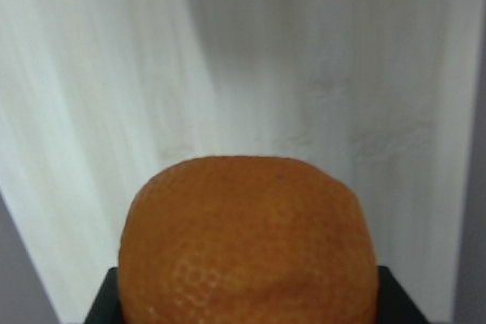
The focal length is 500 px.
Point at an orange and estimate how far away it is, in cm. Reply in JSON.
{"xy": [249, 267], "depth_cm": 11.5}
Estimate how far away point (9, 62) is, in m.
0.246
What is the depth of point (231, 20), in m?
0.227
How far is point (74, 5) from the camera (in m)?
0.229
